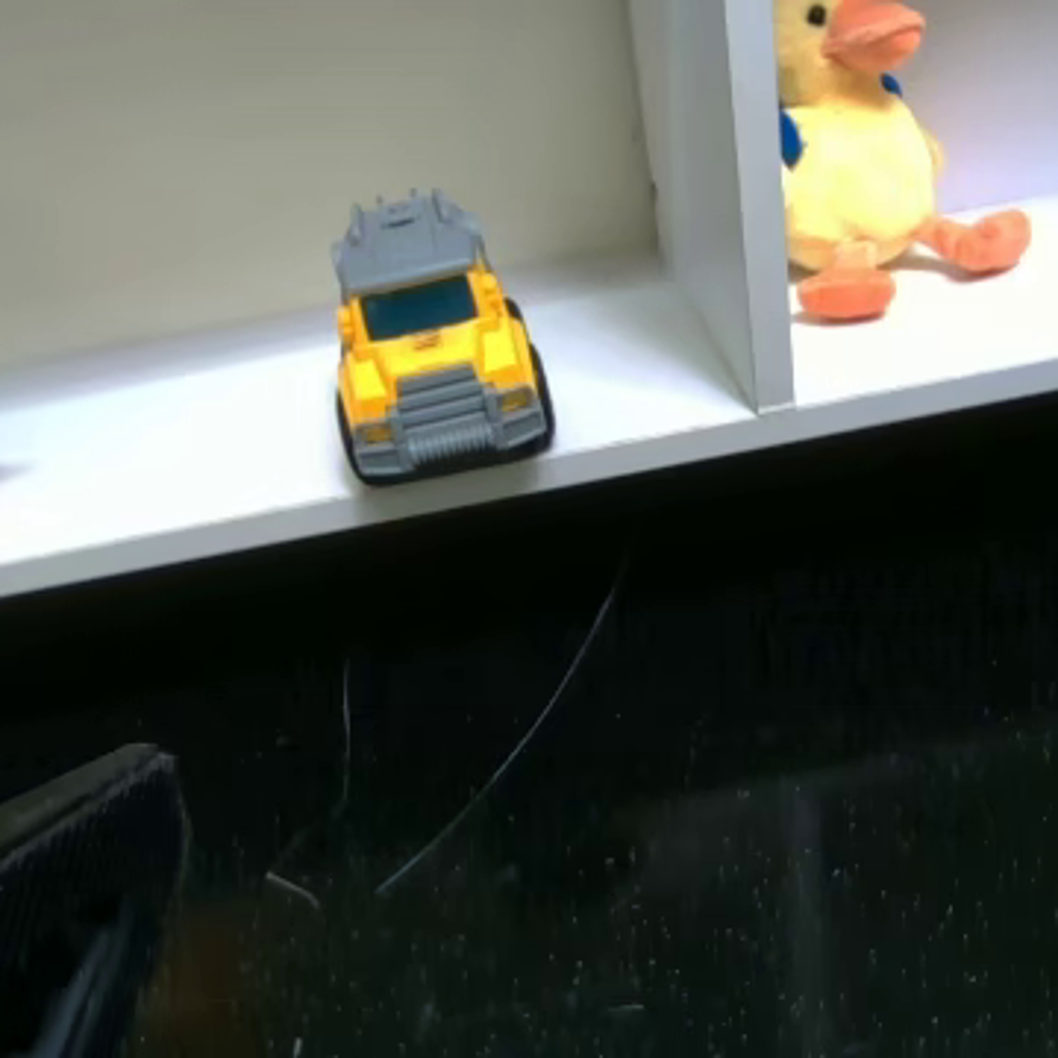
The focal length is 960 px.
Q: For a two-finger grasp, how wide is the yellow toy truck near (442, 407) (inches)? No need to be exact.
A: 2 inches
Q: Looking at this photo, is the yellow toy truck near (442, 407) or the yellow plush duck near (859, 148) farther from where the picture was taken?
(A) the yellow plush duck
(B) the yellow toy truck
A: A
